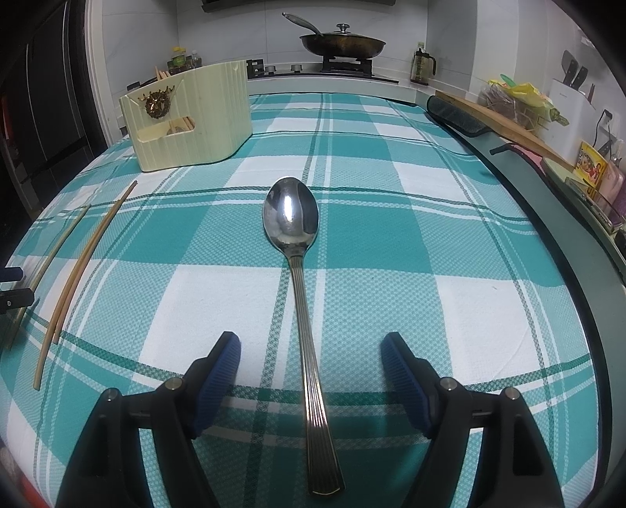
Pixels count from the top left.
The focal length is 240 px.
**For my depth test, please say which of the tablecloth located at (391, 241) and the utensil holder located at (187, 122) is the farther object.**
The utensil holder.

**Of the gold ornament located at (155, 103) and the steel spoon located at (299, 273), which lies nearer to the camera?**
The steel spoon.

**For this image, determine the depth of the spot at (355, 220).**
0.180 metres.

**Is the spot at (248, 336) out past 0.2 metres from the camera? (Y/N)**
N.

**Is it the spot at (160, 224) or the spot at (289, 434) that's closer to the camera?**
The spot at (289, 434).

